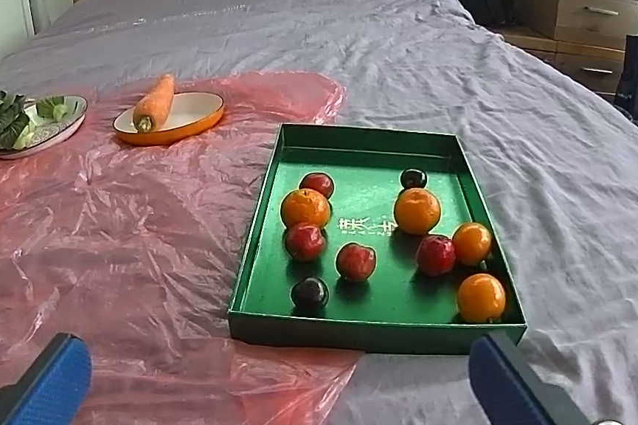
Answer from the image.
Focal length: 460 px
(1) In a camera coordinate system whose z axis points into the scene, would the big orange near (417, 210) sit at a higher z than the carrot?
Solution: no
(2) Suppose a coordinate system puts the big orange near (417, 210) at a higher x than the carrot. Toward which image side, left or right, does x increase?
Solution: right
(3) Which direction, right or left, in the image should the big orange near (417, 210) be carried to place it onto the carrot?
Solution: left
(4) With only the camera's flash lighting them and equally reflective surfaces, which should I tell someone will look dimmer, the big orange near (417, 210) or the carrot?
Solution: the carrot
